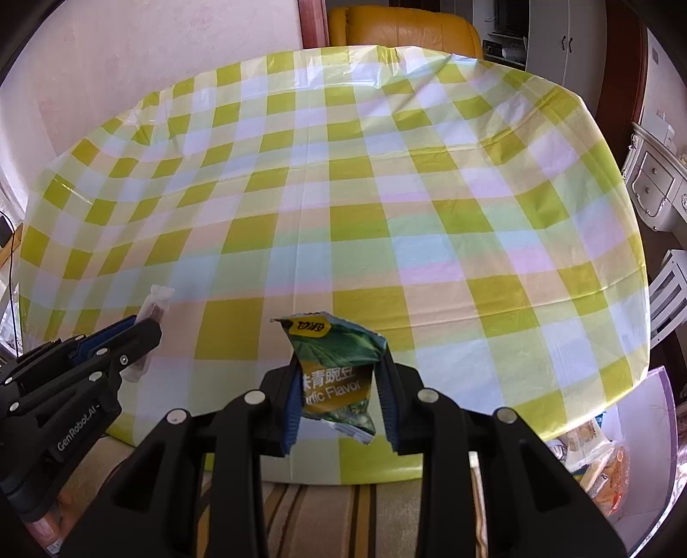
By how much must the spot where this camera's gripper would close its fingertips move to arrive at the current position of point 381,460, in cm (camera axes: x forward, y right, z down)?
(0.4, 2.2, 7.1)

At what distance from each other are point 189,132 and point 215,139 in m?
0.074

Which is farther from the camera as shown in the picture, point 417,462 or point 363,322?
point 363,322

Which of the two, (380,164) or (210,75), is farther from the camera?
(210,75)

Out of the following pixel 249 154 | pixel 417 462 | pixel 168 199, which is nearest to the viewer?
pixel 417 462

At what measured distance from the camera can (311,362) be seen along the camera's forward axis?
99 mm

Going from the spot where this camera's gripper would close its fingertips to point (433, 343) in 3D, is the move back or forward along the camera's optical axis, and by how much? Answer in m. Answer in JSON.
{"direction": "forward", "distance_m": 0.049}

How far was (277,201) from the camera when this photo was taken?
296 mm

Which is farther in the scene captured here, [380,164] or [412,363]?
[380,164]

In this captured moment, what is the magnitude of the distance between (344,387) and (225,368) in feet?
0.394

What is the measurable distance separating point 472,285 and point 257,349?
179 millimetres

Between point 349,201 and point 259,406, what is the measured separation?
24.8 centimetres

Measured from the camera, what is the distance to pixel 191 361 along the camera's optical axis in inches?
7.09

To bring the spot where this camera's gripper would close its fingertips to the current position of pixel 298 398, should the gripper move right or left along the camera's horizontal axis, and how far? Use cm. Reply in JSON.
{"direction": "left", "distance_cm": 1.7}

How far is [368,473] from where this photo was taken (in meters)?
0.129

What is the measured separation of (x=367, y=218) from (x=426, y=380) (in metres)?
0.168

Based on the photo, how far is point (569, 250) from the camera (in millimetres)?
210

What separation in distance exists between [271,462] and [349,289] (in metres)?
0.142

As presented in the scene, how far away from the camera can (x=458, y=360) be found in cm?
16.7

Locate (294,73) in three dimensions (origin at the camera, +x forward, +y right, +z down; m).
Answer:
(0.400, -0.096, -0.417)

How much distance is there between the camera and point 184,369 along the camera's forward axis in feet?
0.578

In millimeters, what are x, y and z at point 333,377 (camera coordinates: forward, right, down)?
(98, -3, 37)

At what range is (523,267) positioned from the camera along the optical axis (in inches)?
8.26

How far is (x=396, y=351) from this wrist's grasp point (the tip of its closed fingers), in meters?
0.061

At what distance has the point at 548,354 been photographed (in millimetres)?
157

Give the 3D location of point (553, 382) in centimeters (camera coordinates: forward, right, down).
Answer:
(14.4, 16.1, 7.6)

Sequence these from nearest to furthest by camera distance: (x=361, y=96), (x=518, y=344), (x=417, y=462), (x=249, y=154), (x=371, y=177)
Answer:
(x=417, y=462) → (x=518, y=344) → (x=371, y=177) → (x=249, y=154) → (x=361, y=96)
